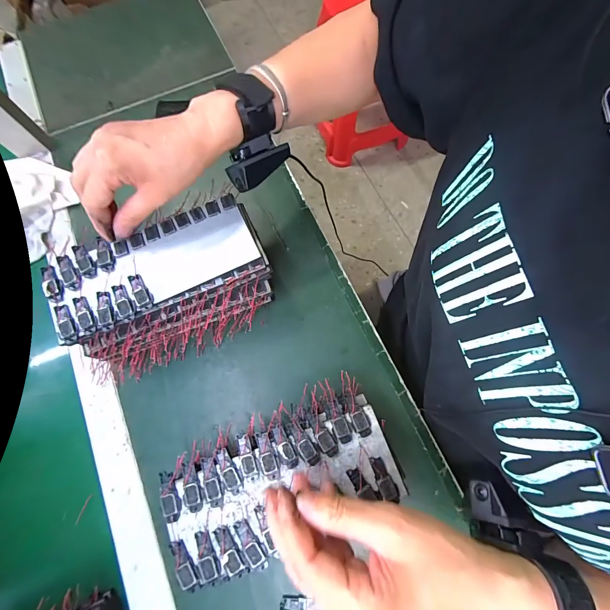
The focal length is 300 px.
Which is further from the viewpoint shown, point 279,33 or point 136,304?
point 279,33

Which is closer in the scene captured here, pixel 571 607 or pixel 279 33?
pixel 571 607

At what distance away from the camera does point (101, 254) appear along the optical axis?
29.7cm

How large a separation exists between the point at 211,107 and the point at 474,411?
1.084ft

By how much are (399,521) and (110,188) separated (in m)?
0.32

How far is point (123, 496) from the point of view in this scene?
0.31 m

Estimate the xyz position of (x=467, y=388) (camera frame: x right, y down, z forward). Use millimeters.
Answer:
(125, 64, 233)

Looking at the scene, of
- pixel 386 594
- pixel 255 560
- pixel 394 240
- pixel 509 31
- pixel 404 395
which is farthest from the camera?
pixel 394 240

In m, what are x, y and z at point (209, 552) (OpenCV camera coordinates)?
(-0.078, 0.203, 0.248)

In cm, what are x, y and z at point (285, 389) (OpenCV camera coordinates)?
(-2.2, 9.6, 34.3)

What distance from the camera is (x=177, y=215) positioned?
0.31 m

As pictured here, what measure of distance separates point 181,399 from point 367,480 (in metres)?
0.21

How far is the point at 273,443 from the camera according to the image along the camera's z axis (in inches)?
10.68

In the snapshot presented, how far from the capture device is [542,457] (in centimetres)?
18.7

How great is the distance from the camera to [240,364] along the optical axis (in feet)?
1.16

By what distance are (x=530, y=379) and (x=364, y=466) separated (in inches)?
5.93

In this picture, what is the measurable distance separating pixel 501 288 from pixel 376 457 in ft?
0.57

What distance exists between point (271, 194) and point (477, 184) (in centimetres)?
27.1

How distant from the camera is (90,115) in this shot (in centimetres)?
44.8

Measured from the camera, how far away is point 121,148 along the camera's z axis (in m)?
0.24

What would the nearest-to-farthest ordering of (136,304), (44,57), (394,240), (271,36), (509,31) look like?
(509,31) → (136,304) → (44,57) → (394,240) → (271,36)

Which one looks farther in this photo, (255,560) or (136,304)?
(136,304)

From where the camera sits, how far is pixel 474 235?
0.21 m
